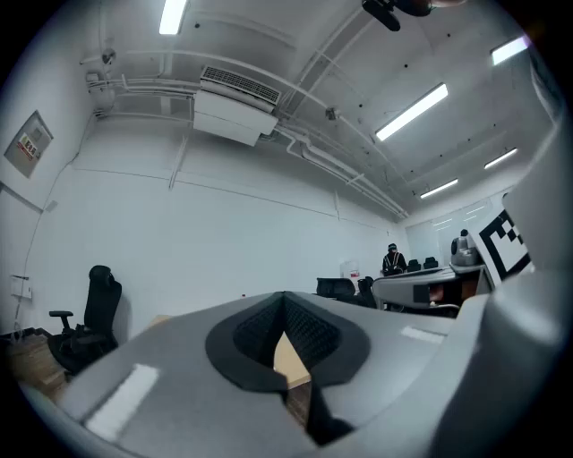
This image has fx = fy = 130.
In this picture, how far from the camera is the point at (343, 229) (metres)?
That's 2.571m.

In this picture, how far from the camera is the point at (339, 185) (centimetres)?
302.8cm or so.

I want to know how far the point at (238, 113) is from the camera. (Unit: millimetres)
Roughly 1256mm.

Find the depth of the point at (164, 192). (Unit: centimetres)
116.1cm from the camera.

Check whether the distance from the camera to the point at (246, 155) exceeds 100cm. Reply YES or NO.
YES

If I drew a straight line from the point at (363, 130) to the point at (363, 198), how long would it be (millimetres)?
Approximately 1969mm.

